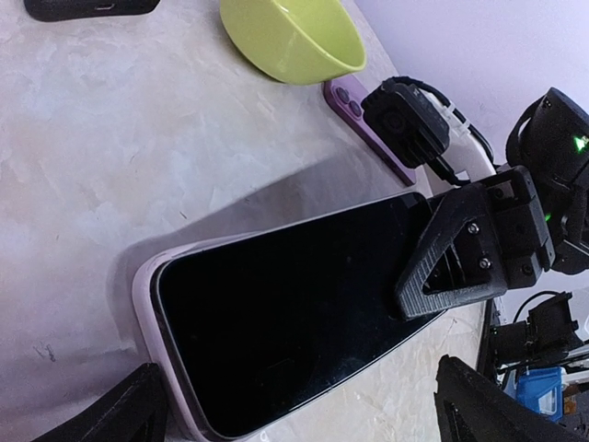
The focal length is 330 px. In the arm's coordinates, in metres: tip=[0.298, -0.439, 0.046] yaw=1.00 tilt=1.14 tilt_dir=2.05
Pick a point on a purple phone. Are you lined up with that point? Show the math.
Purple phone: pixel (344, 92)
Where the gripper would land if it went straight down: (267, 381)
Offset right in the image ≈ 0.088 m
Offset up in the image ≈ 0.216 m
Image right, in the arm's axes = (cos(yaw), sin(yaw)) = (cos(1.00), sin(1.00)) = (0.540, 0.841)
Image up, in the arm's axes = (-sin(yaw), cos(yaw)) = (-0.841, 0.540)
Move = offset right × image right + offset up × image up = 0.088 × (0.540, 0.841) + 0.216 × (-0.841, 0.540) = (-0.134, 0.191) m
Goal = tip + move = (0.298, -0.439) + (-0.134, 0.191) = (0.164, -0.248) m
Length of the move = √((-0.134)² + 0.191²) = 0.233 m
Lined up (within 0.02 m)? 0.233 ≥ 0.02, so no
